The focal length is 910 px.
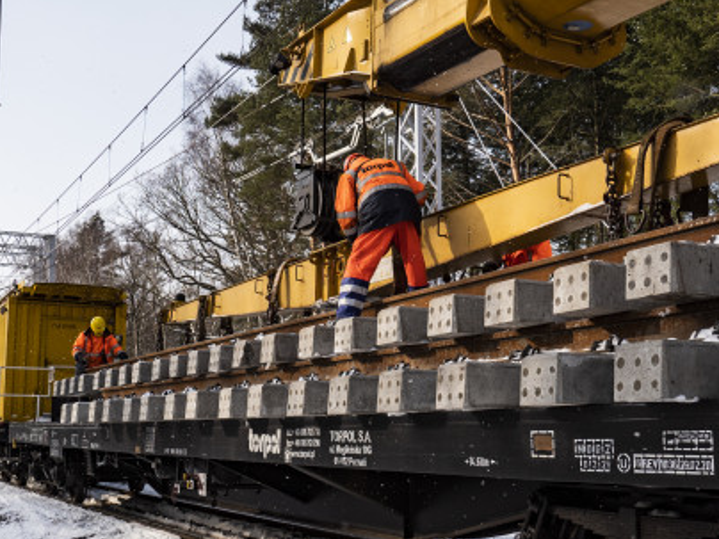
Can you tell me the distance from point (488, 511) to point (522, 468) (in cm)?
147

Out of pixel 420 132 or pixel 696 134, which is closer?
pixel 696 134

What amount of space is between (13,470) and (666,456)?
15.7 metres

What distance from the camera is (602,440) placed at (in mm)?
3538

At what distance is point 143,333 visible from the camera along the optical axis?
44.5 m

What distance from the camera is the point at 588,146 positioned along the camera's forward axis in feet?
78.8

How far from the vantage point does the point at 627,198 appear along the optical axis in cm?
496

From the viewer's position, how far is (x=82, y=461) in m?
12.8

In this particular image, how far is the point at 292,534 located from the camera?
9394 mm

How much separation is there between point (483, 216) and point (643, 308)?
235cm

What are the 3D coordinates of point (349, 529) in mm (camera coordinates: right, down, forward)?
(-77, 2037, 7084)

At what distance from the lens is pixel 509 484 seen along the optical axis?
513cm

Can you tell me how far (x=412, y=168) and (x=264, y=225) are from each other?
14.8m

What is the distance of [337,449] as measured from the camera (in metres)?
5.46

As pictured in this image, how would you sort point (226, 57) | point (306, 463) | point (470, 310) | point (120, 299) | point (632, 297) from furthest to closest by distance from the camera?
1. point (226, 57)
2. point (120, 299)
3. point (306, 463)
4. point (470, 310)
5. point (632, 297)

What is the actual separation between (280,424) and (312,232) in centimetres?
171

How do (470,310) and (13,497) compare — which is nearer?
(470,310)

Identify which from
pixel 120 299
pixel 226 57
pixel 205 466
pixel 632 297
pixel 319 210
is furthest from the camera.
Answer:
pixel 226 57

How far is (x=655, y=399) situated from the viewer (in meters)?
3.11

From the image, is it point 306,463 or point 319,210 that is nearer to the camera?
point 306,463

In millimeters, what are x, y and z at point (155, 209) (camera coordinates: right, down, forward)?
(-7901, -2334, 35467)

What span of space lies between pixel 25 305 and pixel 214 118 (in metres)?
18.7

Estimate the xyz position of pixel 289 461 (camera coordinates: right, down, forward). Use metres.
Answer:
(-0.47, 1.28, 6.02)
